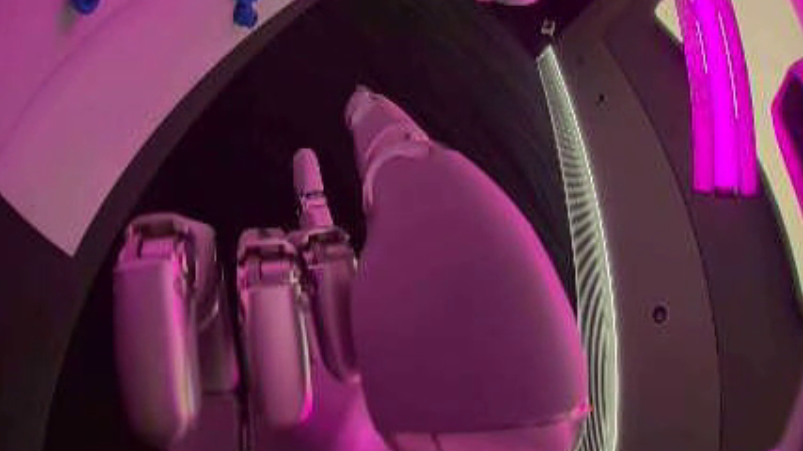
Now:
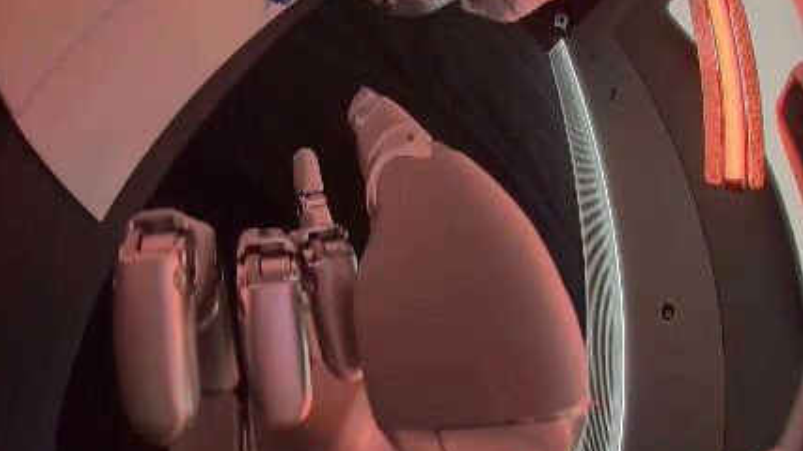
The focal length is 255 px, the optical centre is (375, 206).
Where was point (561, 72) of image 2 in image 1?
[549, 77]
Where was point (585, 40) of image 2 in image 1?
[572, 45]
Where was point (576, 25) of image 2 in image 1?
[563, 30]
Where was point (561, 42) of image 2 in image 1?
[548, 48]
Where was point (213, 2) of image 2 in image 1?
[172, 34]
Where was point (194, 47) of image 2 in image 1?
[156, 80]
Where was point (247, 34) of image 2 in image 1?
[213, 60]
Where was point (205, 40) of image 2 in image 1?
[168, 71]
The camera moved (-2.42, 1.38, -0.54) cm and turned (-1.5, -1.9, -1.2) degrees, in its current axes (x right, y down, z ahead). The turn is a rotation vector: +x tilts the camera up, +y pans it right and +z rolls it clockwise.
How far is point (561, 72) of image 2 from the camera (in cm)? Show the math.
Same point in image 1: (549, 77)
Lens distortion: too large to triangulate
Estimated depth ≈ 187.7 cm
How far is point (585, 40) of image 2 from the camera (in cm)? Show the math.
Same point in image 1: (572, 45)
Lens distortion: too large to triangulate
Estimated depth ≈ 164.4 cm
